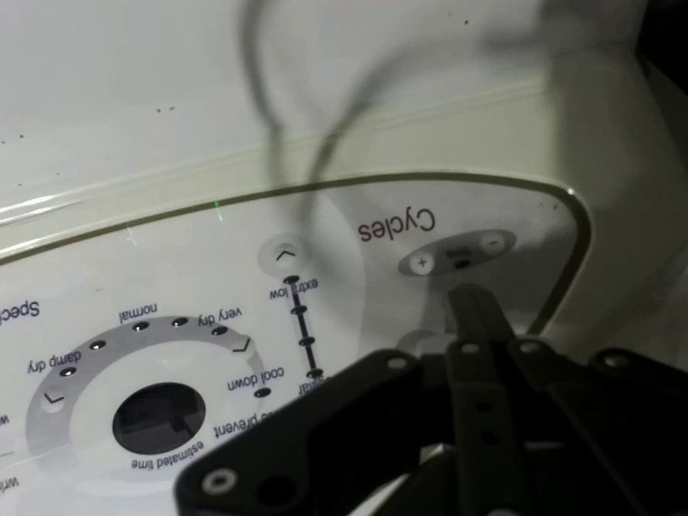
Q1. At what distance from the camera does the spot at pixel (347, 289) appear? I need it in inches. Number only.
A1. 8.2

Q2. what depth is the round button at (418, 340) at
I need it in inches. Number only.
A2. 8.1

Q3. Who's closer to the camera, the spot at pixel (522, 360) or the spot at pixel (137, 58)?
A3. spot at pixel (522, 360)

Q4. Taking depth into account, what's the distance between the spot at pixel (347, 289) and the spot at pixel (522, 360)? I need it in inches. Number only.
A4. 3.9

Q5. Is the spot at pixel (372, 245) at less than 11 inches from the camera? Return a boolean.
A5. True

Q6. Quick one: depth of the spot at pixel (266, 261)? I need it in inches. Number only.
A6. 8.3

